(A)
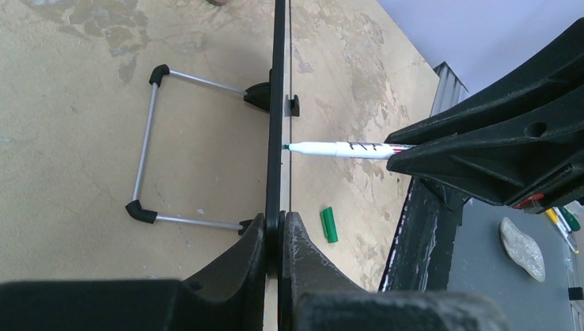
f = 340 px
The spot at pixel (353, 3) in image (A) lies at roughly 64.5 centimeters from the camera.
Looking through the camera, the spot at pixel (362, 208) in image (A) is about 45.1 centimeters away.
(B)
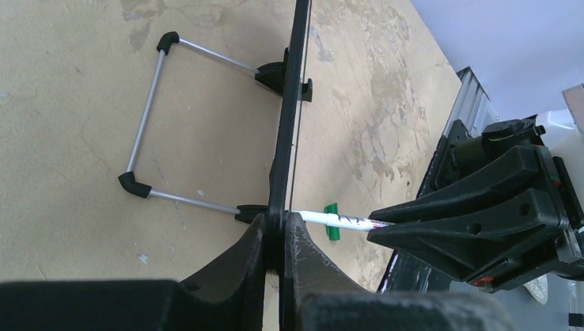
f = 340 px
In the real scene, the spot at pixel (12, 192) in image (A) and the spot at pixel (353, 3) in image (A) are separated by 60.9 centimeters, point to point.
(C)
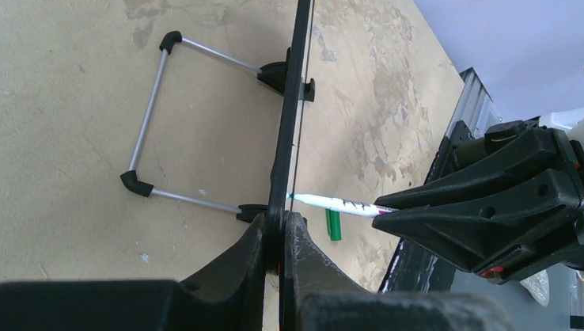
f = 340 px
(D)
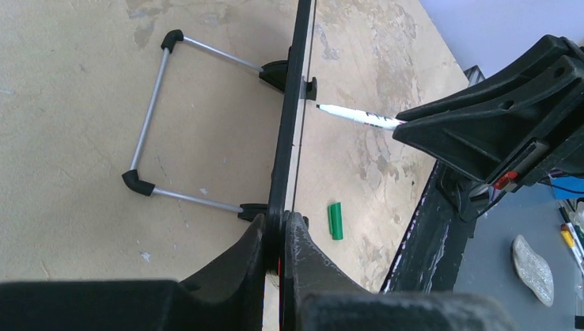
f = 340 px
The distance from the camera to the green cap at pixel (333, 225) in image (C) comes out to 38.2 centimeters.
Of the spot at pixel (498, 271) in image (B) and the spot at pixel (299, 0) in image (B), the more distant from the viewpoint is the spot at pixel (498, 271) in image (B).
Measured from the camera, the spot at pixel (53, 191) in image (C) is 23.7 centimeters away.
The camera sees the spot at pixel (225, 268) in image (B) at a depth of 8.9 centimeters.
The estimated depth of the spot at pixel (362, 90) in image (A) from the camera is 55.3 centimeters.
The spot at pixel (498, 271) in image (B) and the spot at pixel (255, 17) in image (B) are 35.6 centimeters apart.
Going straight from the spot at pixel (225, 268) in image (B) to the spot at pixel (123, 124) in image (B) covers 23.3 centimeters.
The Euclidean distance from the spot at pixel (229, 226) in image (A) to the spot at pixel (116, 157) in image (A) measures 11.7 centimeters.
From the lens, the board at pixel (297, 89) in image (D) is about 12.9 centimeters away.
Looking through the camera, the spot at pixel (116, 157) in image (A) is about 29.0 centimeters away.
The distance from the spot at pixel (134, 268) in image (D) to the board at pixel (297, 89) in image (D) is 20.1 centimeters.
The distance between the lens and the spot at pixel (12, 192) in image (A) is 24.0 centimeters.
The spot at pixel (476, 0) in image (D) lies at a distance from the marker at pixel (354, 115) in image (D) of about 58.6 centimeters.
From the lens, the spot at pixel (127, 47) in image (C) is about 29.6 centimeters away.
